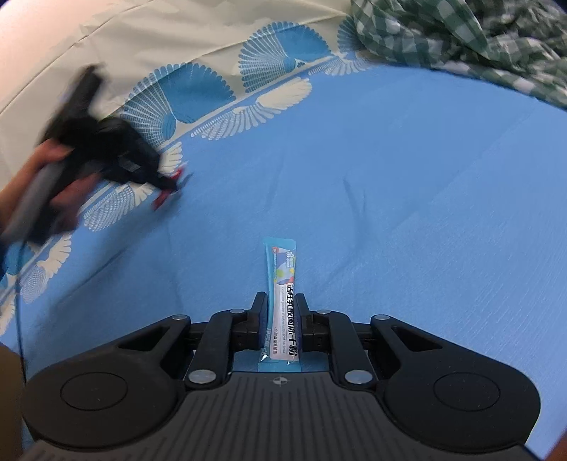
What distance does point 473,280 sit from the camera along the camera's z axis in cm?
12.6

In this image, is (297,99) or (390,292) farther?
(297,99)

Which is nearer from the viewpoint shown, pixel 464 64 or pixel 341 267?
pixel 341 267

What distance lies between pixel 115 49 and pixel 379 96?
53.9cm

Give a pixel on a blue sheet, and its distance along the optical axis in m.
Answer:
[390, 213], 0.188 m

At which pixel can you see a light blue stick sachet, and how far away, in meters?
(282,280), 0.159 meters

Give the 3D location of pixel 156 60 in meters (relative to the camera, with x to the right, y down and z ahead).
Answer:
(-0.262, -0.373, 0.422)

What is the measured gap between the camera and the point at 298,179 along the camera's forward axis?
0.27 metres

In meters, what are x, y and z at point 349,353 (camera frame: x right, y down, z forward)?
(0.019, 0.032, 0.068)

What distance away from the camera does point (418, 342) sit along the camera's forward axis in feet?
0.23

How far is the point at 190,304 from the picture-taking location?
0.657 feet

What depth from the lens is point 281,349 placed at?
0.12m

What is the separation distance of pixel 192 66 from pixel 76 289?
0.48 meters

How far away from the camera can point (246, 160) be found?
34.1cm

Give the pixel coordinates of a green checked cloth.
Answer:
[461, 39]

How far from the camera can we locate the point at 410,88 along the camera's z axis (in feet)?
1.11

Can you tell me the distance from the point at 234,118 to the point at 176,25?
27.5 cm

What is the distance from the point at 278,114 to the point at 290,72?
192 mm

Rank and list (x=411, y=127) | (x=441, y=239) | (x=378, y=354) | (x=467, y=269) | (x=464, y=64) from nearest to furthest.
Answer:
(x=378, y=354) → (x=467, y=269) → (x=441, y=239) → (x=411, y=127) → (x=464, y=64)

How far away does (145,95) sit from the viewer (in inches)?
17.48
